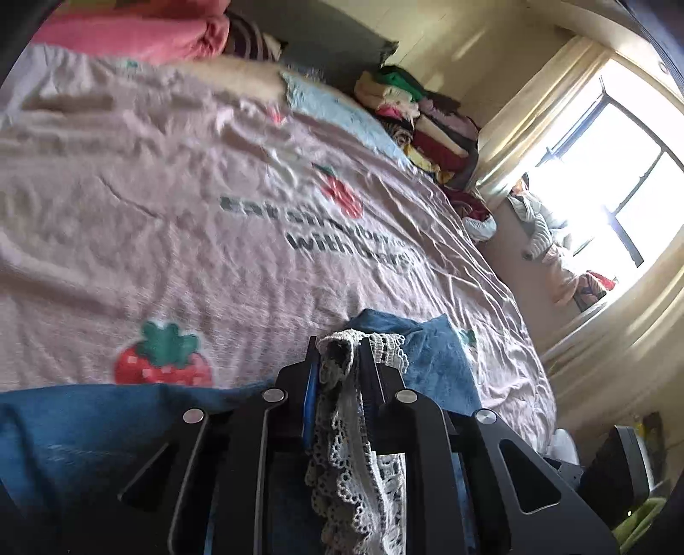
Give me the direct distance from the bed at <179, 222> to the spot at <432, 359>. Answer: 21.1 centimetres
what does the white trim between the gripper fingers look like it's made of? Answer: lace fabric
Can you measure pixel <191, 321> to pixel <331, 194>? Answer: 24.0 centimetres
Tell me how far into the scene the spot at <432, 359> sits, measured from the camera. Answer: 18.0 centimetres
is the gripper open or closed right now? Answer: It's mostly closed, with the fingers pinched around some fabric.
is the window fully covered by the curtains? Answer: No, the curtain is pulled aside and bright light is coming in.
